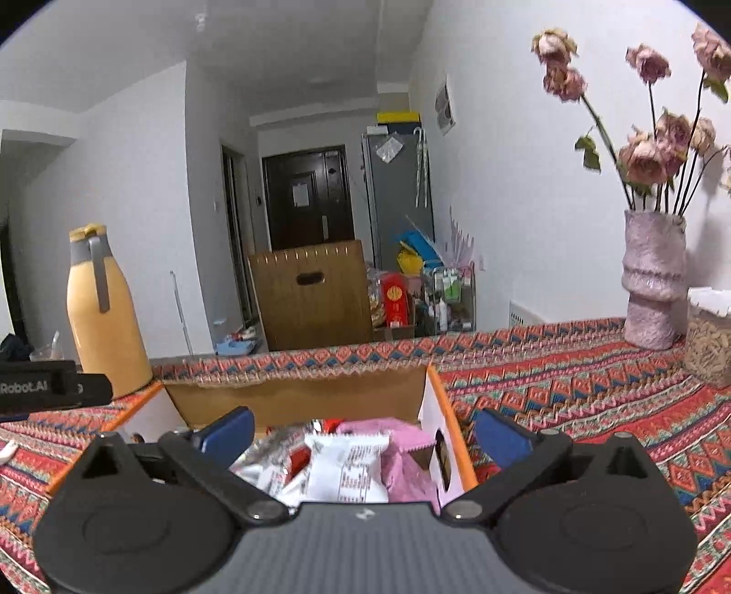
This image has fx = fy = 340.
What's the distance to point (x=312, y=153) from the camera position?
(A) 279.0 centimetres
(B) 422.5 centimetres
B
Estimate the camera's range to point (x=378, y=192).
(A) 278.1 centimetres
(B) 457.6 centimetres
A
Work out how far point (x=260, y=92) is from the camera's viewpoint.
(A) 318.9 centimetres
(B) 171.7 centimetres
A
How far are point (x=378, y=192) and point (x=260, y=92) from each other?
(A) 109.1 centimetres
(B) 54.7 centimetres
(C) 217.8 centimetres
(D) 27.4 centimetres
C
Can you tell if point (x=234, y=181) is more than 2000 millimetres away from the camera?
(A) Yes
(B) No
A
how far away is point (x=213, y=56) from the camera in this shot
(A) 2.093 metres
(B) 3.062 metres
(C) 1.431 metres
A
